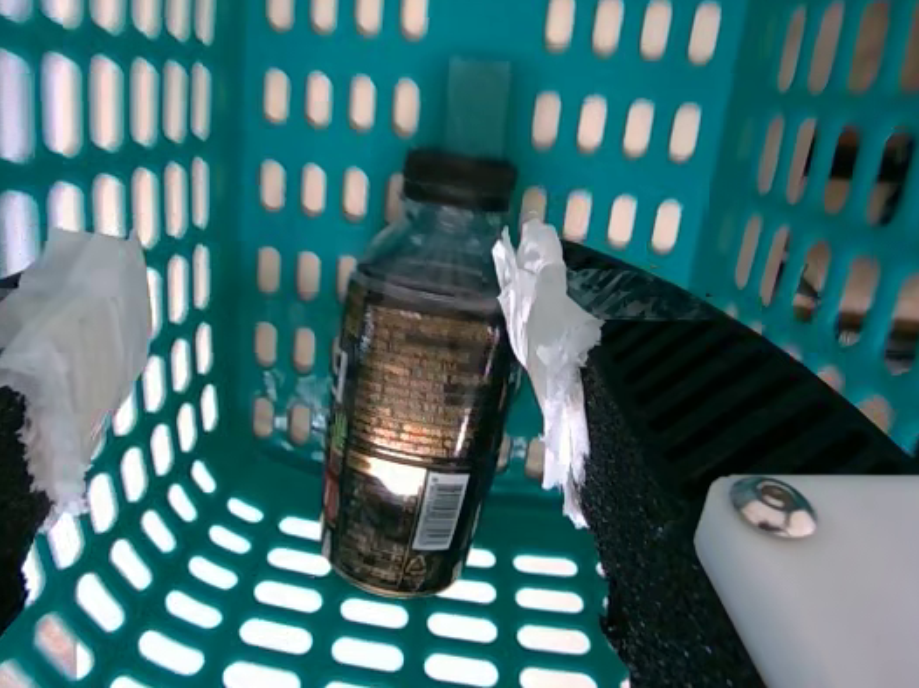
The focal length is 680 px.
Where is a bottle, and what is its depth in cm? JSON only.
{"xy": [423, 364], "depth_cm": 22.7}
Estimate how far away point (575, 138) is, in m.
0.270
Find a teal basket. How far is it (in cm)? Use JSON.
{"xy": [193, 46], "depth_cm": 24.1}
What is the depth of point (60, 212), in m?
0.188
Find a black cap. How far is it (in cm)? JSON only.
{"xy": [442, 177], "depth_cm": 23.2}
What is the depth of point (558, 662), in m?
0.245
